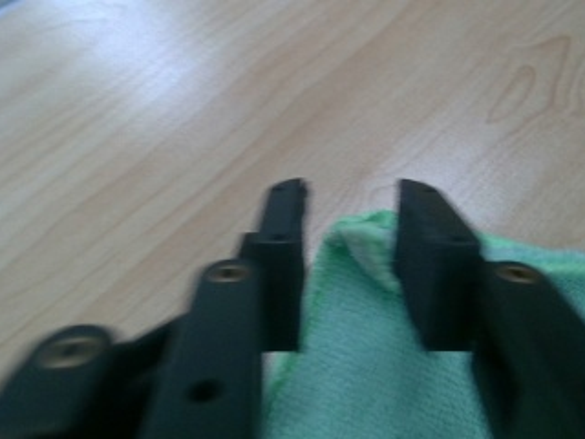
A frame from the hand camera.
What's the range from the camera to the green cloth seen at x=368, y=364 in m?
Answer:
About 0.117 meters
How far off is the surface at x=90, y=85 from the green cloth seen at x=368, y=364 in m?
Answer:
About 0.165 meters
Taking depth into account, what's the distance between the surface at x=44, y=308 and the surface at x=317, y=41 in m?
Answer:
About 0.149 meters
